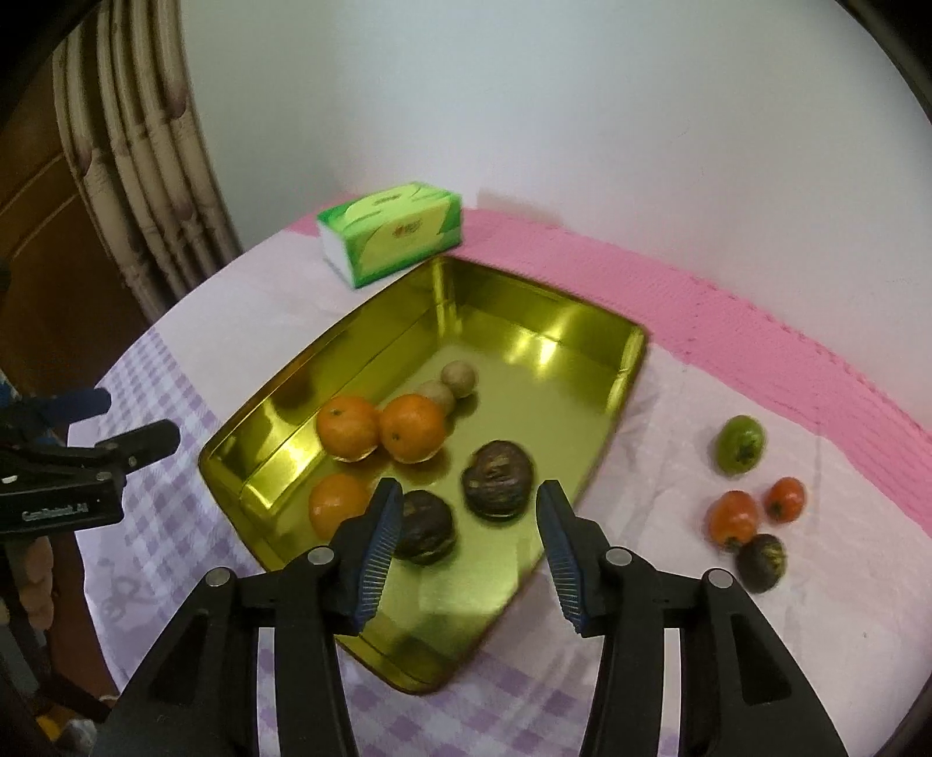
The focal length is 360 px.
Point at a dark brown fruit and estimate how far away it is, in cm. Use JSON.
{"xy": [500, 474], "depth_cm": 17.6}
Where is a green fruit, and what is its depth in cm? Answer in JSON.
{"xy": [742, 437], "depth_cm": 17.3}
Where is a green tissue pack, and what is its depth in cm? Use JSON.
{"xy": [373, 234], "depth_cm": 30.4}
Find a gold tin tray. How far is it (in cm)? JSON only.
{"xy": [558, 364], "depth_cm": 25.5}
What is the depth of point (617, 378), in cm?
24.3
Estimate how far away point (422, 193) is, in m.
0.332
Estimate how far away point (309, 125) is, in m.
0.472
